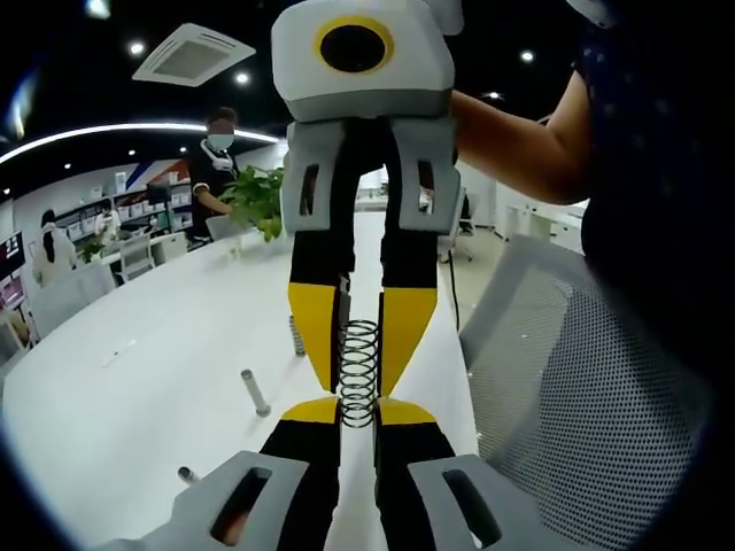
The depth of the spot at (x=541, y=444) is 13.5 centimeters.
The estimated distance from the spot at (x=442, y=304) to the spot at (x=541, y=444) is 30.5 centimeters.
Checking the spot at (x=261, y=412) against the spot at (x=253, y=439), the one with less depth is the spot at (x=253, y=439).
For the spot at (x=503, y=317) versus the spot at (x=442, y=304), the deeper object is the spot at (x=442, y=304).
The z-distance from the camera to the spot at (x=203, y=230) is 125.6 centimeters.
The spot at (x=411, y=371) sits 27.2 centimeters from the camera.
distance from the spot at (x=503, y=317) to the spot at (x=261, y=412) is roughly 30.5 centimeters
